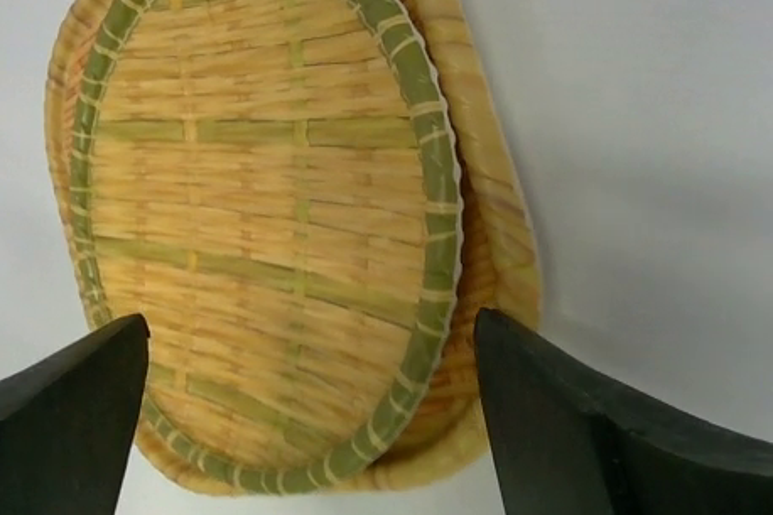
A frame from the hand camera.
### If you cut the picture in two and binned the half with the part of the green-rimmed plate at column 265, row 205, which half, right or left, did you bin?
left

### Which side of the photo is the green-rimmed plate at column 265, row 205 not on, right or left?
right

